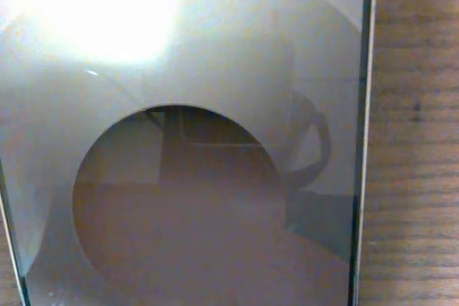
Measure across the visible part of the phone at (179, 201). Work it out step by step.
Physical size: about 8.3 cm
Endpoints: (0, 201), (360, 201)
Apparent size = 360 - 0 = 360 px
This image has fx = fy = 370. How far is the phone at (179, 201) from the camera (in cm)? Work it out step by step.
Depth = focal length * physical size / apparent size = 370 * 8.3 / 360 = 8.5 cm
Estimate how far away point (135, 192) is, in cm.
8.3
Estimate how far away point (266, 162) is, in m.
0.08
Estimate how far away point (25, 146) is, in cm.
8.0
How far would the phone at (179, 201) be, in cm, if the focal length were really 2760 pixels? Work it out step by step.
Depth = focal length * physical size / apparent size = 2760 * 8.3 / 360 = 63.6 cm
